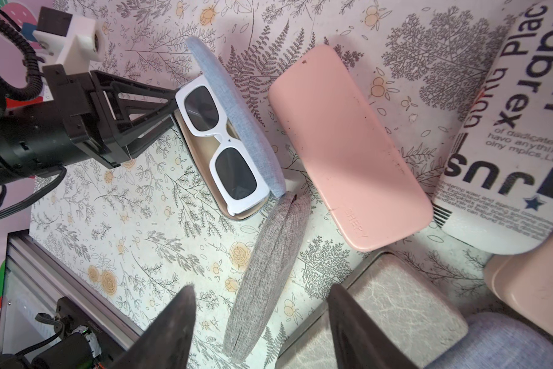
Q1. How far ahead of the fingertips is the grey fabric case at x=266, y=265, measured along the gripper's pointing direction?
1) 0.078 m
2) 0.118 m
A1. 1

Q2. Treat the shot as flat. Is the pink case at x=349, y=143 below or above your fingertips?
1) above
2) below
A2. 1

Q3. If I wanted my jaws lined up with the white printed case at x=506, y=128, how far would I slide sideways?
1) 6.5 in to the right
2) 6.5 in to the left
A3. 1

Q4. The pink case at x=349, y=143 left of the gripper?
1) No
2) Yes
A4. 1

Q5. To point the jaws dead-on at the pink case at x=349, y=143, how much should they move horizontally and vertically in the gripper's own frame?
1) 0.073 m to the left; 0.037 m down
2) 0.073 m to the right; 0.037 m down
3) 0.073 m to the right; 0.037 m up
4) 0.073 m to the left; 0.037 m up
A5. 3

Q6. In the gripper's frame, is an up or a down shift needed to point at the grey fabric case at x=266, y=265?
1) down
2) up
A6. 1

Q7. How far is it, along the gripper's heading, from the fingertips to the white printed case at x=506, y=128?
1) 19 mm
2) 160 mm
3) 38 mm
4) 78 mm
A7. 4

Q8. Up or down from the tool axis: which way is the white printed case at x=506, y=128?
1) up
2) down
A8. 1

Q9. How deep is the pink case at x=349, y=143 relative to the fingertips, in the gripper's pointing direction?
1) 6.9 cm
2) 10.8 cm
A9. 2

